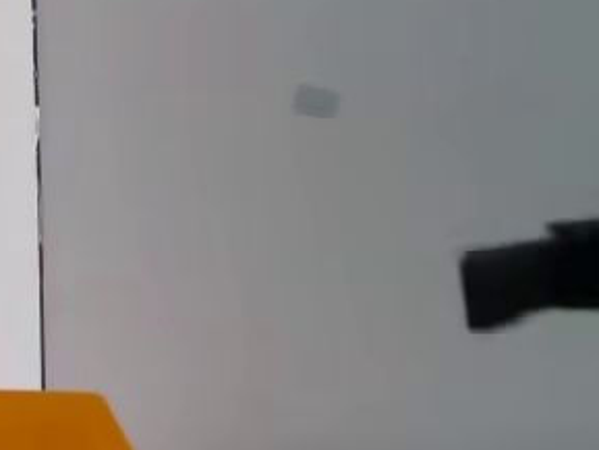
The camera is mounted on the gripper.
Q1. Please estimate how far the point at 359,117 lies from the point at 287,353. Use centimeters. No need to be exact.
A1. About 17 cm

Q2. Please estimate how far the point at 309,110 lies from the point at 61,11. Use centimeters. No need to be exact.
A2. About 19 cm

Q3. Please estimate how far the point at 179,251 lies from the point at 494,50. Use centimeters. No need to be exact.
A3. About 25 cm

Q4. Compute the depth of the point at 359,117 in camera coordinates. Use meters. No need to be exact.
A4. About 0.83 m

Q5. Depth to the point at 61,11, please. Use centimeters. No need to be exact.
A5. About 88 cm

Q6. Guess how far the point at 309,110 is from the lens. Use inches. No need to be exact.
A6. About 33 in

